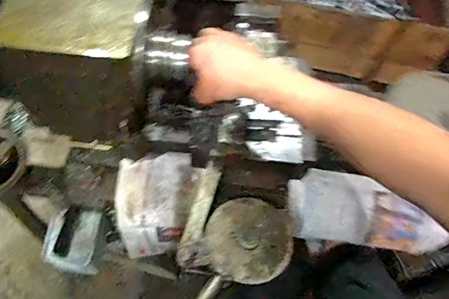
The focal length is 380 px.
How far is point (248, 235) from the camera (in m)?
0.444
